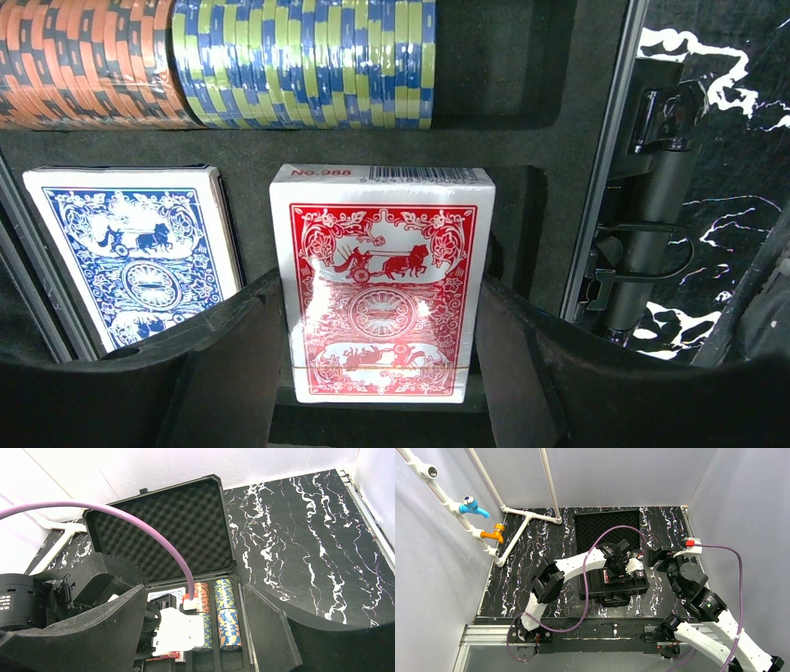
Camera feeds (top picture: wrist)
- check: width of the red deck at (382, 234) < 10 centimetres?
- Yes
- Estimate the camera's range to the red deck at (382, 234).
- 12.0 centimetres
